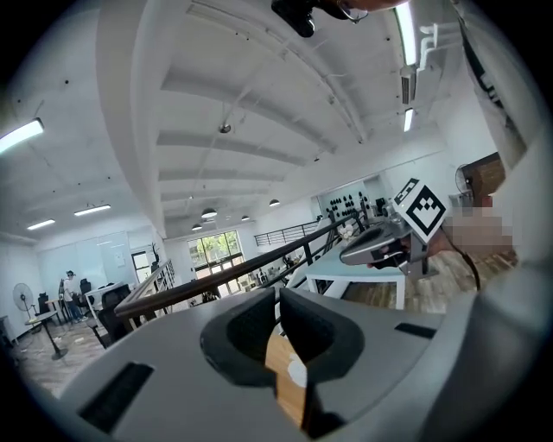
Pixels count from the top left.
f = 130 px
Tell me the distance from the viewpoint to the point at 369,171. 4.30 meters
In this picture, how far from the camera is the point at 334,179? 5.26 meters
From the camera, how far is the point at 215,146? 3.11 meters
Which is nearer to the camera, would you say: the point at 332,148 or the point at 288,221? The point at 332,148
